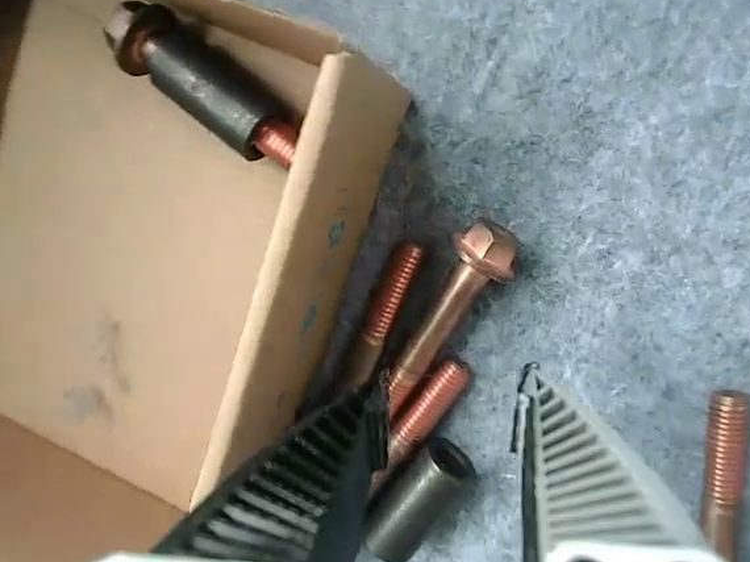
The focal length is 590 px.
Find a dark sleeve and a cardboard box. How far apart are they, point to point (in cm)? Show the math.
Dark sleeve: at (417, 498), depth ≈ 16.4 cm
Cardboard box: at (284, 313), depth ≈ 13.2 cm
Gap across the image ≈ 5.9 cm
Depth gap = 16.4 − 13.2 = 3.2 cm
Distance = √(gap across the image² + depth gap²) = √(5.9² + 3.2²) = 6.7 cm
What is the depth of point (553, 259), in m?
0.157
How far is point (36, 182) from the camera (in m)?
0.190
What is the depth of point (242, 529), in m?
0.086
